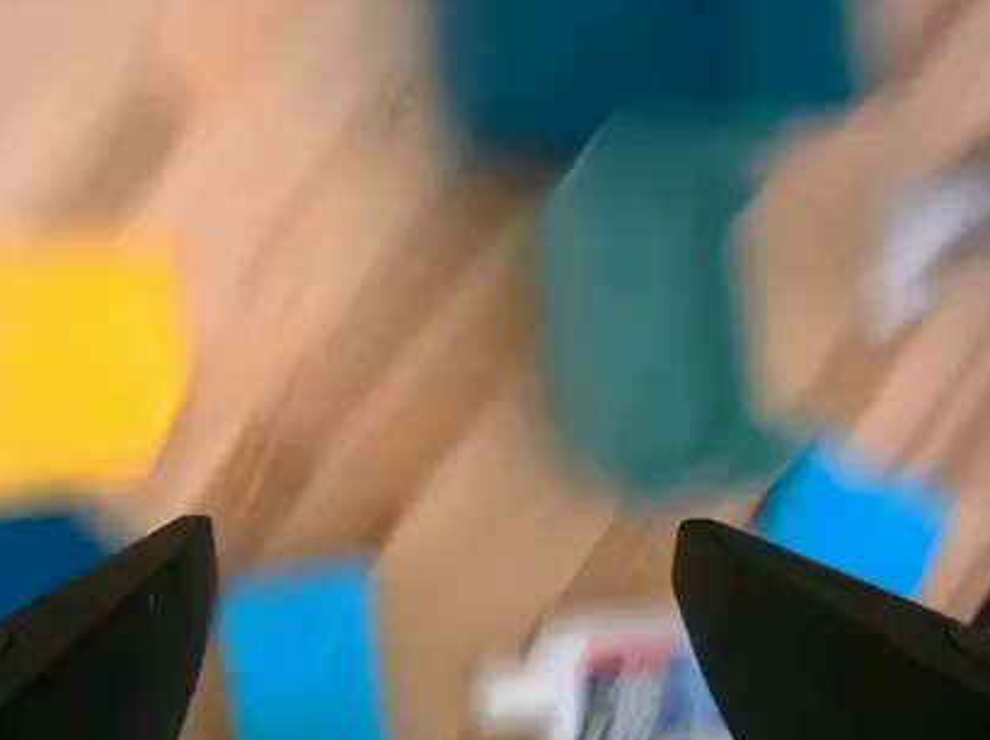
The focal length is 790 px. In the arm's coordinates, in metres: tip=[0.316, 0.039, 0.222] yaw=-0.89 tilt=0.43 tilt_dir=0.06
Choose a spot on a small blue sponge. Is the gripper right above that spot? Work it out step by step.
Small blue sponge: pixel (301, 651)
Going straight down, the gripper lands at: (272, 463)
Gap right in the picture ≈ 0.010 m
Gap up in the picture ≈ -0.079 m
Picture right, in the arm's axes = (cos(yaw), sin(yaw)) = (cos(-0.89), sin(-0.89)) = (0.629, -0.777)
Picture up, in the arm's axes = (-sin(yaw), cos(yaw)) = (0.777, 0.629)
Move = gap right · picture right + gap up · picture up = 0.010 · (0.629, -0.777) + (-0.079) · (0.777, 0.629) = (-0.055, -0.057) m
Goal = tip + move = (0.316, 0.039) + (-0.055, -0.057) = (0.261, -0.018) m
Distance to move = √((-0.055)² + (-0.057)²) = 0.079 m
Lined up (within 0.02 m)? 0.079 ≥ 0.02, so no
